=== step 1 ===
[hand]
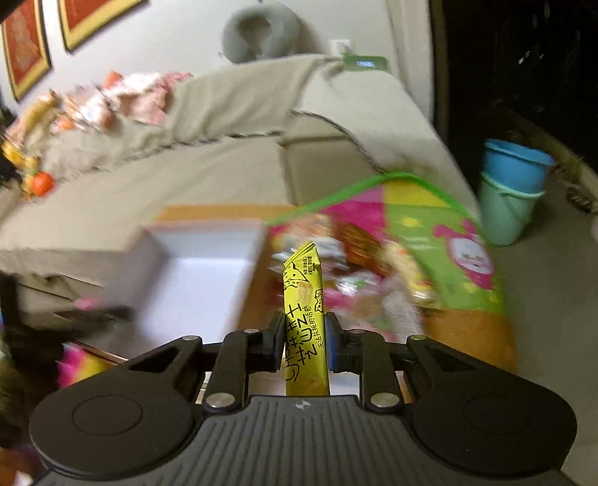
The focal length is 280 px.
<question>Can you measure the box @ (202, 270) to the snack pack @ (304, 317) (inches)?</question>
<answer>11 inches.</answer>
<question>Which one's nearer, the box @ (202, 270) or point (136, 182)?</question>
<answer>The box @ (202, 270).</answer>
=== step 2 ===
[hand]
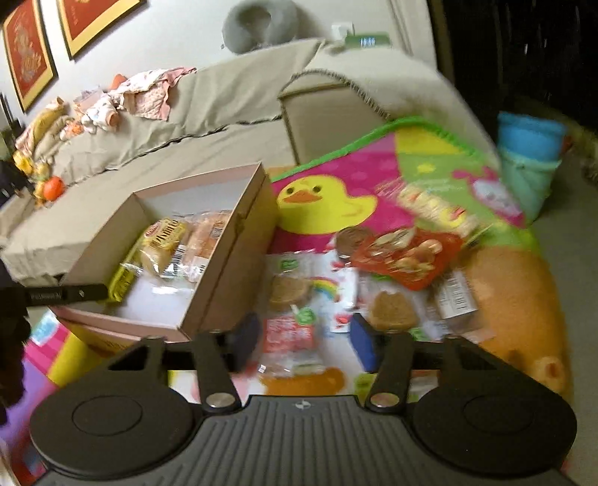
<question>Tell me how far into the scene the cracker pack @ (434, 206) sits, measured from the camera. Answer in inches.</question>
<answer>9 inches.</answer>
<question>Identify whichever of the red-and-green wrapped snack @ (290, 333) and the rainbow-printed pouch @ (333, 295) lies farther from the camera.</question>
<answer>The rainbow-printed pouch.</answer>
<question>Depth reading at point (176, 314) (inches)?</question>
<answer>9 inches.</answer>
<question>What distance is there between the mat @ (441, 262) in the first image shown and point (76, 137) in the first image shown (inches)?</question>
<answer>67 inches.</answer>
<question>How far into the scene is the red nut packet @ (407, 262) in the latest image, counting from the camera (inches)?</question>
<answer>8 inches.</answer>
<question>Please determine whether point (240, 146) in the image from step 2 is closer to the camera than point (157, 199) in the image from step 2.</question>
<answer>No.</answer>
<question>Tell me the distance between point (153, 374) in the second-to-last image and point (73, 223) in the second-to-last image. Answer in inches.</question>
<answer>41 inches.</answer>
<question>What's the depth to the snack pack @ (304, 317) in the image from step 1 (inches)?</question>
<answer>5 inches.</answer>
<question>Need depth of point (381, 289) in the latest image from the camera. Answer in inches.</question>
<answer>8 inches.</answer>
